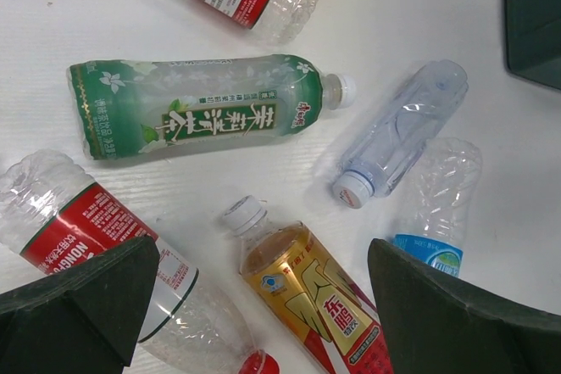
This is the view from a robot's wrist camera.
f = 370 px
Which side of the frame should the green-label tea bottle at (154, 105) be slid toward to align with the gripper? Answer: Right
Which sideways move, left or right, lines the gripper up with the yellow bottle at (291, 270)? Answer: Right
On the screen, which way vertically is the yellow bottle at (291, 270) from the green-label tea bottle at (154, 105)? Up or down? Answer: Down
